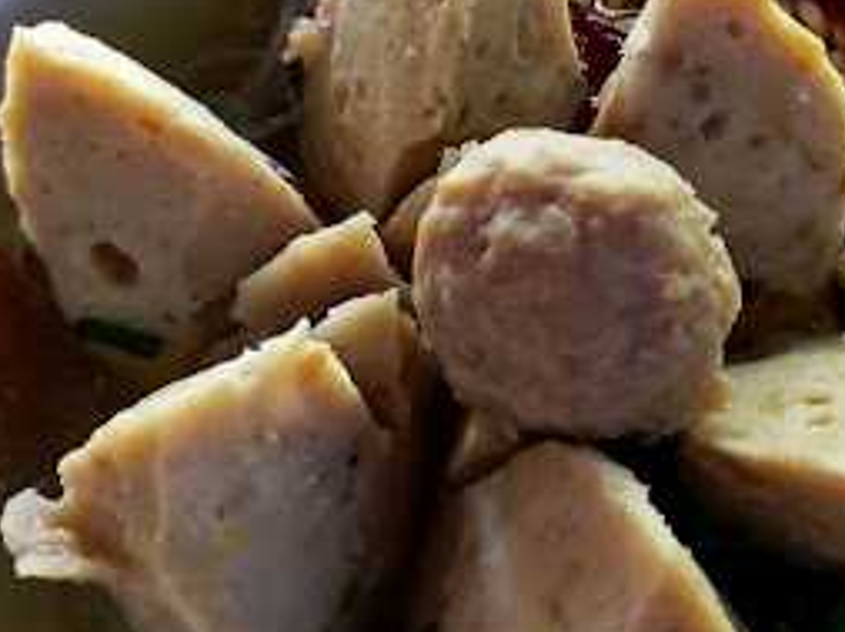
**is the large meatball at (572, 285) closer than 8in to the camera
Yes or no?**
no

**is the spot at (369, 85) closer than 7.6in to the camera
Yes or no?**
no

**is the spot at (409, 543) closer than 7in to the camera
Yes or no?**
no

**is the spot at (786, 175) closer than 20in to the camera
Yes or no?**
yes

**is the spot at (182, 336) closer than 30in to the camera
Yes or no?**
yes

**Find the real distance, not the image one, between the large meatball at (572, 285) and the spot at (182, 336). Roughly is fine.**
about 3in

